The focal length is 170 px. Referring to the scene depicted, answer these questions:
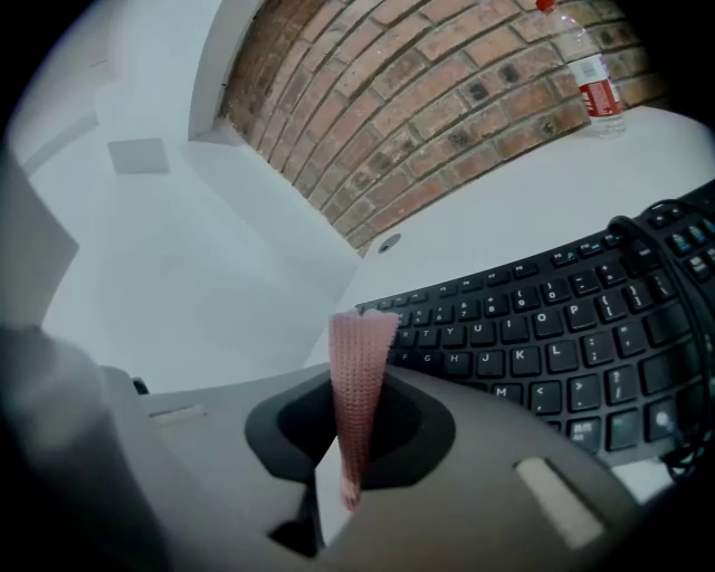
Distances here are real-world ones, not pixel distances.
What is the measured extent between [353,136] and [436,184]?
0.22 metres

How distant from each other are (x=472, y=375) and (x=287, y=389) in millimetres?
97

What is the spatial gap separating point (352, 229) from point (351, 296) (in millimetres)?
265

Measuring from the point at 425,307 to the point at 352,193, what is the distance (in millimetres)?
400

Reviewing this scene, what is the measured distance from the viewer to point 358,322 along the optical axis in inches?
2.81

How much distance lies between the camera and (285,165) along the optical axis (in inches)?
17.10

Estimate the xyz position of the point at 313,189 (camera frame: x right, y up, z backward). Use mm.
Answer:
(-134, 280, -465)

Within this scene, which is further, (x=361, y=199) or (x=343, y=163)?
(x=361, y=199)

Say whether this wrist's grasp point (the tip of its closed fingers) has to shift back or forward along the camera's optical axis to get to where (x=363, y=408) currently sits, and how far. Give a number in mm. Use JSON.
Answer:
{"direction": "back", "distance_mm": 33}

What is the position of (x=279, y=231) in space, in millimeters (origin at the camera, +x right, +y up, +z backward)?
(-222, 143, -446)

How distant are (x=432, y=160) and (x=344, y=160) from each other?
212 millimetres

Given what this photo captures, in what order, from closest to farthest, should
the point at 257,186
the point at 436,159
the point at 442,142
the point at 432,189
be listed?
the point at 442,142, the point at 436,159, the point at 432,189, the point at 257,186

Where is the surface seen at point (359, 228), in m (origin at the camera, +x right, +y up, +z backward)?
(0.004, 0.165, -0.508)

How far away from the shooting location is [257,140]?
39.1 cm

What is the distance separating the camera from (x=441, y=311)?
122mm

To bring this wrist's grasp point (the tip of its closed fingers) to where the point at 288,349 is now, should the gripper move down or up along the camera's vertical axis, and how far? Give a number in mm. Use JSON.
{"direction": "down", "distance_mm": 131}

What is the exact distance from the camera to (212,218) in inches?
13.82

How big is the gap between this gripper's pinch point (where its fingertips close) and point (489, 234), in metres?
0.21

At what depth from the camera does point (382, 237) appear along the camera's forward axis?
0.46 meters

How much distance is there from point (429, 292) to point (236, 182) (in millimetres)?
566

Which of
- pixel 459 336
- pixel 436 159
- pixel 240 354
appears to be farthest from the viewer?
pixel 240 354

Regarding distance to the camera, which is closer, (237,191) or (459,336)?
(459,336)

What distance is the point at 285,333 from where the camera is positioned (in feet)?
1.38

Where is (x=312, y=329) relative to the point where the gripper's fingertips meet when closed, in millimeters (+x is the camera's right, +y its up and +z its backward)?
(-121, -80, -349)

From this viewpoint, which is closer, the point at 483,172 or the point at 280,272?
the point at 483,172

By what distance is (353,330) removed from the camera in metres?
0.07

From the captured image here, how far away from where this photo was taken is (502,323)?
80 millimetres
